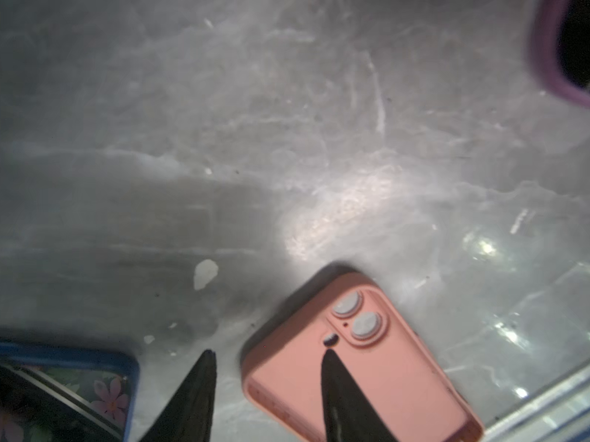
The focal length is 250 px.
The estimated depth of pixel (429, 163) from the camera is 107mm.
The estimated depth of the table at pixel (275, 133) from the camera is 87mm.
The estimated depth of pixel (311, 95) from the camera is 87mm.
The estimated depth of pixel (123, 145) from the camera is 76mm.
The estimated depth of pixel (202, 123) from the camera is 80mm.
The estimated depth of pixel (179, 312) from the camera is 97mm.
